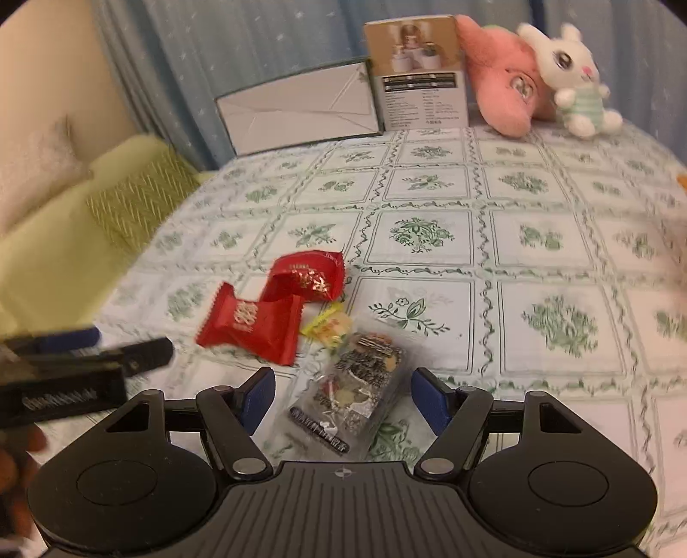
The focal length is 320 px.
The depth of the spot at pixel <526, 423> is 0.067 m.
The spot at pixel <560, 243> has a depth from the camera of 0.209 m.
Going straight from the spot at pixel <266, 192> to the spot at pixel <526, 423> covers 0.379 m.
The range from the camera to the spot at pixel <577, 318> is 0.164 m.
